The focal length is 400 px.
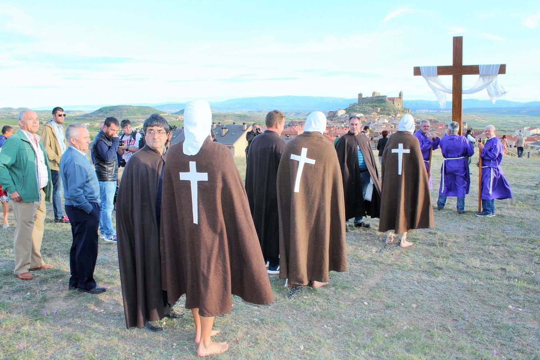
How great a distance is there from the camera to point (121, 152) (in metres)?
6.89

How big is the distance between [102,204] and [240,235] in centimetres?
399

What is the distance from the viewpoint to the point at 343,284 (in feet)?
16.3

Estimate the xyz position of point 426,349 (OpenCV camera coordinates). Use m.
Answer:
(1.38, 1.49, 3.52)

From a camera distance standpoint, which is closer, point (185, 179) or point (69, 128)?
point (185, 179)

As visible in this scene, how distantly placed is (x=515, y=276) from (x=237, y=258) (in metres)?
3.91

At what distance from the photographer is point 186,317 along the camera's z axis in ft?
13.6

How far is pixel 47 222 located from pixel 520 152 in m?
28.7

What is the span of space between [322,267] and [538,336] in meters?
2.13

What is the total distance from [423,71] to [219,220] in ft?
22.9

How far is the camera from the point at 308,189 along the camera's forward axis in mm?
4473

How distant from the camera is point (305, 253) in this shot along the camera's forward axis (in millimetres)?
4551

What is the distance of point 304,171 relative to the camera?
176 inches

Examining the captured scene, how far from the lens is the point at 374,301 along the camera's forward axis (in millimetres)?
4508

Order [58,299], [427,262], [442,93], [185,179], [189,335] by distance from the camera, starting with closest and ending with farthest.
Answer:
[185,179]
[189,335]
[58,299]
[427,262]
[442,93]

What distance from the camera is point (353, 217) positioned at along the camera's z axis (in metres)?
7.88

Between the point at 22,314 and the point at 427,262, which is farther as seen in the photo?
the point at 427,262

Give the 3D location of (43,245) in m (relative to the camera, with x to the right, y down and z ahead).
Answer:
(-3.54, 1.03, 6.22)

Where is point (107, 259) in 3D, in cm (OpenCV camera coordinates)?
(-236, 115, 579)

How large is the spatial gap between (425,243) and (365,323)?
3.03 metres

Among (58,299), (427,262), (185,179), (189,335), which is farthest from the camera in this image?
(427,262)

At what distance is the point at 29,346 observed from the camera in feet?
11.6

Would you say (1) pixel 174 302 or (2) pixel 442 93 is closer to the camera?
(1) pixel 174 302
